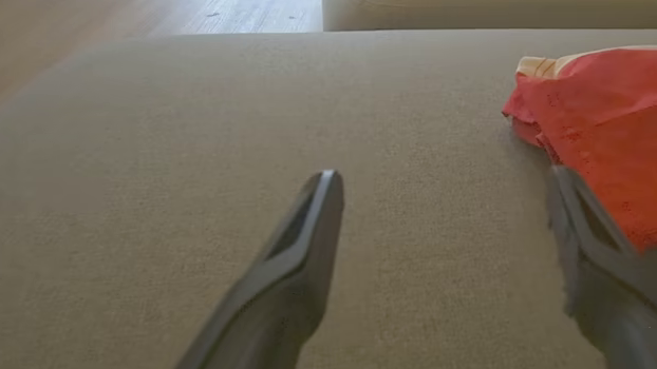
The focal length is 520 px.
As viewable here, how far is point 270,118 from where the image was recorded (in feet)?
1.208

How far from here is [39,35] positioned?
154.0 cm

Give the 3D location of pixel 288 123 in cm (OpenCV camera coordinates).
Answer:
(-2.5, -4.1, 35.9)

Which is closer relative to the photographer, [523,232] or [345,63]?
[523,232]

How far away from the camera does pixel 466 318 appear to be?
232 mm

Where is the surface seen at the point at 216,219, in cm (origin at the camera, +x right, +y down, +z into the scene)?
(-5.7, 1.8, 29.3)

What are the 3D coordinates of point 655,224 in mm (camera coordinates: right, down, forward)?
(153, 20, 220)

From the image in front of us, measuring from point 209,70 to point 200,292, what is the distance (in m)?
0.237

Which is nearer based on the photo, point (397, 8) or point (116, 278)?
point (116, 278)

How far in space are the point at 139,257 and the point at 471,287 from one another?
0.162 m

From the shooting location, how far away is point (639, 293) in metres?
0.065

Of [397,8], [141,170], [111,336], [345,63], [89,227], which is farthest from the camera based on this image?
[397,8]

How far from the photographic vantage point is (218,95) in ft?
1.321

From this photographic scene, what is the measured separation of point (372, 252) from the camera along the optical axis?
26.5cm

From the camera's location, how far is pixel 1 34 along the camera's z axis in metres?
1.553

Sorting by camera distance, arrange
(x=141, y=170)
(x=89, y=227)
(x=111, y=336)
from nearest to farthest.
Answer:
(x=111, y=336), (x=89, y=227), (x=141, y=170)

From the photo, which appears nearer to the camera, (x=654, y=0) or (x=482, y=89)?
(x=482, y=89)

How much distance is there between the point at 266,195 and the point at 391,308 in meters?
0.101

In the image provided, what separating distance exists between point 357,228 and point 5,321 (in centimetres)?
16.0

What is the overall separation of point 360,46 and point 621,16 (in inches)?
18.81

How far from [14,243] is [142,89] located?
6.44 inches

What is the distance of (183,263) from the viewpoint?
274mm

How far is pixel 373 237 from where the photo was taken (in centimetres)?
27.1
